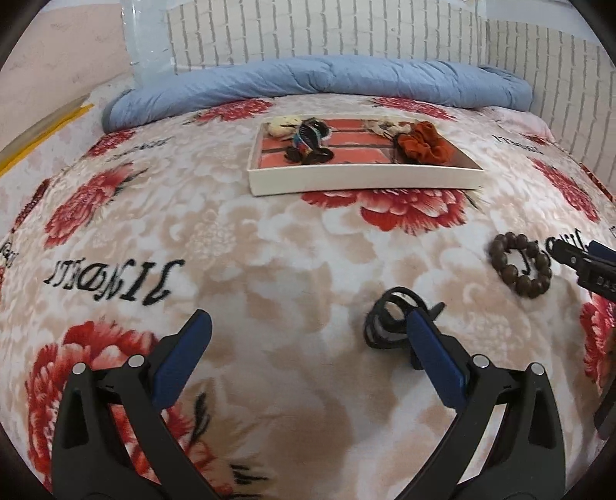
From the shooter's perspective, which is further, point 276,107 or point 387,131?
point 276,107

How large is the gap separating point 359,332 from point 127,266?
236 millimetres

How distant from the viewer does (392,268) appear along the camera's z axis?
0.20 m

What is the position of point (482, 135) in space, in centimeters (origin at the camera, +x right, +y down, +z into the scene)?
(48.9, -30.6, 47.7)

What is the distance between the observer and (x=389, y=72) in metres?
0.68

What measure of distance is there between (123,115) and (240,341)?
3.616 feet

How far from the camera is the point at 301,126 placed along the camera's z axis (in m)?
0.32

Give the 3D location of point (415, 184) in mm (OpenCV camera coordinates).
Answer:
(138, -78, 276)

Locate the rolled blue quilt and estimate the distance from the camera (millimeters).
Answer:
[320, 81], 694 millimeters

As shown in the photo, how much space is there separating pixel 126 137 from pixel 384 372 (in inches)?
42.09

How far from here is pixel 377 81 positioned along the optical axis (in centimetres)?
68.2

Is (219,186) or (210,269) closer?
(210,269)

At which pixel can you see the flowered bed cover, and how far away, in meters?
(270, 246), 0.219 meters

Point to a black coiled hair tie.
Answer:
(389, 319)

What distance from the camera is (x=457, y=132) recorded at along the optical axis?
43.8 cm

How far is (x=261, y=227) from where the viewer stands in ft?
0.78

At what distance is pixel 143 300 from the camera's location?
0.566 feet

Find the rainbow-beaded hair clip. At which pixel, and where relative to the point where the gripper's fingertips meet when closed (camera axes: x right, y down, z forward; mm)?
(308,140), offset (1, -177, 174)

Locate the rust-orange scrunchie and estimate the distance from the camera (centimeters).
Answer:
[422, 142], 30.8 centimeters

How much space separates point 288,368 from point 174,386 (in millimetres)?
86

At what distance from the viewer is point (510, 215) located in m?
0.25

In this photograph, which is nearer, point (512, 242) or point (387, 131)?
point (512, 242)

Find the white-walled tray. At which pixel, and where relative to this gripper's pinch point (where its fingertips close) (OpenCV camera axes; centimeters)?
(362, 183), offset (6.5, -10.8, 14.0)
